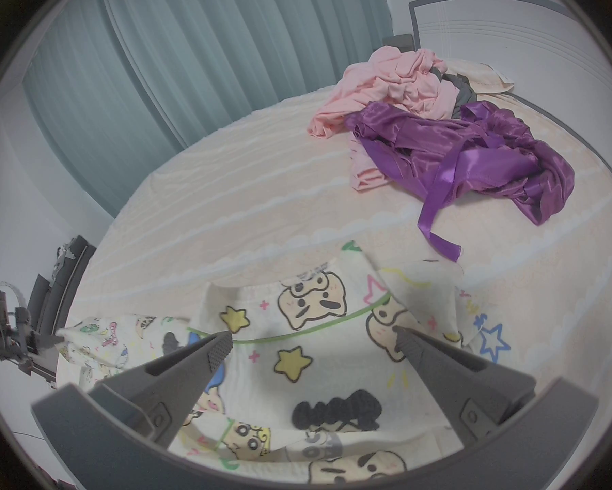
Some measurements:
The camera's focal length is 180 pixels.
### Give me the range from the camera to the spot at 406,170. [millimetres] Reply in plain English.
The depth of the spot at 406,170 is 165 millimetres.

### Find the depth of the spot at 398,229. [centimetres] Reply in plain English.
The spot at 398,229 appears at a camera distance of 14.3 centimetres.

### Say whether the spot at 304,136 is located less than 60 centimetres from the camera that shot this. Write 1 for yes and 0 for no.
1

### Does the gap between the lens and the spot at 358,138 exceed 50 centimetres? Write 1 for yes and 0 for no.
0

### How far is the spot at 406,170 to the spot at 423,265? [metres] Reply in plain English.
The actual distance between the spot at 406,170 and the spot at 423,265 is close to 0.119 metres.

